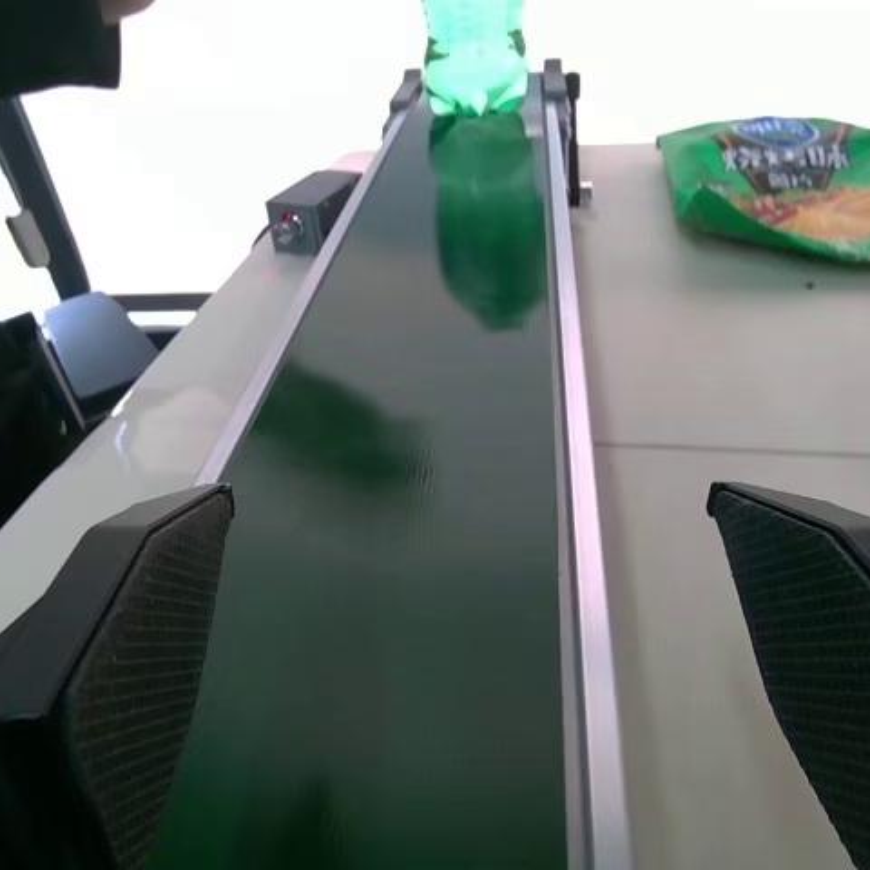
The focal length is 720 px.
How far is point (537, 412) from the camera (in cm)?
18.2
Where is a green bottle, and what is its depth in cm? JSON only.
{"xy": [475, 67], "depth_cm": 41.8}
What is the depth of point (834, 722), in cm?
7.4
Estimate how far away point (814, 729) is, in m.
0.08
